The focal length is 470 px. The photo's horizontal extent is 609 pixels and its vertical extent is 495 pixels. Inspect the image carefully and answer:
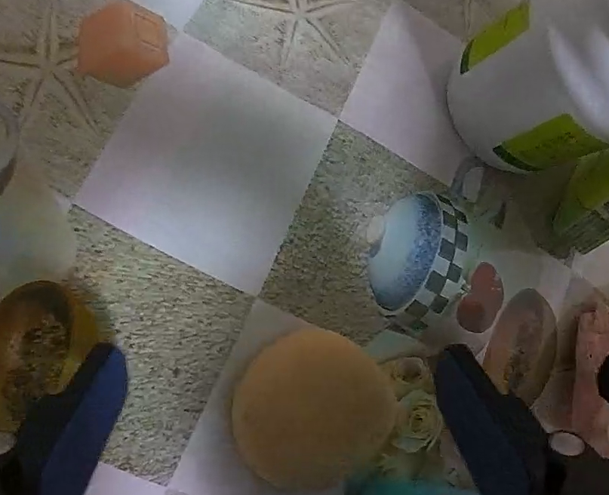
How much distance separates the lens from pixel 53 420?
0.075 metres

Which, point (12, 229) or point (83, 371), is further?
point (12, 229)

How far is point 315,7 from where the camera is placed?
15.8 cm

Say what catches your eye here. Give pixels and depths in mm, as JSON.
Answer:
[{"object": "white bottle", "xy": [581, 63], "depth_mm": 107}, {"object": "round tan sponge puff", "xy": [314, 406], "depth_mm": 136}, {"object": "checkered tablecloth", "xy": [203, 177], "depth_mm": 139}]

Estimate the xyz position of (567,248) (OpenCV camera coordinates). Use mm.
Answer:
(119, 2, 186)

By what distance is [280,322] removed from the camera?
14.3cm

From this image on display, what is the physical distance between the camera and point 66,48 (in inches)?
4.78

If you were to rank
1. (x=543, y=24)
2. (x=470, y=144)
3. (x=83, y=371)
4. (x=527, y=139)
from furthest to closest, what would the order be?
(x=470, y=144) → (x=527, y=139) → (x=543, y=24) → (x=83, y=371)

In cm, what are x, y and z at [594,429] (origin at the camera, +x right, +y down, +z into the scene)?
(12.3, 7.7, 15.7)

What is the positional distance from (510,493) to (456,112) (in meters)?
0.137

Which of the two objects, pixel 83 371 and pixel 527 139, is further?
pixel 527 139

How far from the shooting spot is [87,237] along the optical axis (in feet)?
0.409

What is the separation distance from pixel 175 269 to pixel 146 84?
59 mm

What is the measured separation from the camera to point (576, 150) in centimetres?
13.5

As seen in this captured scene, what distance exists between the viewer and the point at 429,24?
0.574 feet

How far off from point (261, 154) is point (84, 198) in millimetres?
57

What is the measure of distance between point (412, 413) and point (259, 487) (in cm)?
5.9

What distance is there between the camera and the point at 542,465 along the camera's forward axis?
6.9 centimetres
